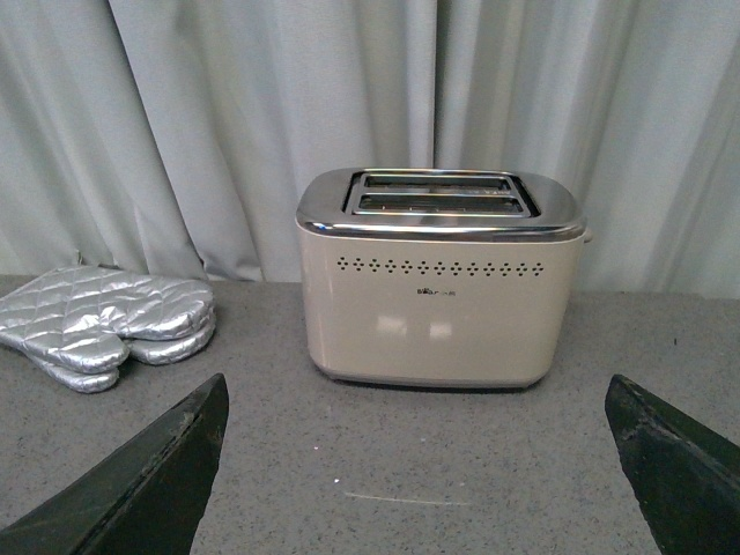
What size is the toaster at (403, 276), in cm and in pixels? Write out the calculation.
Real size: about 23.5 cm
Opposite edges: (302, 273), (571, 282)
Apparent size = sqrt((571 - 302)^2 + (282 - 273)^2) = 269 px
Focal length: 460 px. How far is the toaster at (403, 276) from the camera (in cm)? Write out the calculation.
Distance = focal length * real size / apparent size = 460 * 23.5 / 269 = 40.2 cm
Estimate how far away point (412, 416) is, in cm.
43.9
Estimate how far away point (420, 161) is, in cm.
55.6
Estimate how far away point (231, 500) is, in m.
0.366
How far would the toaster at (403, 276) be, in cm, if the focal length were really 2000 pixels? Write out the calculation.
Distance = focal length * real size / apparent size = 2000 * 23.5 / 269 = 174.7 cm
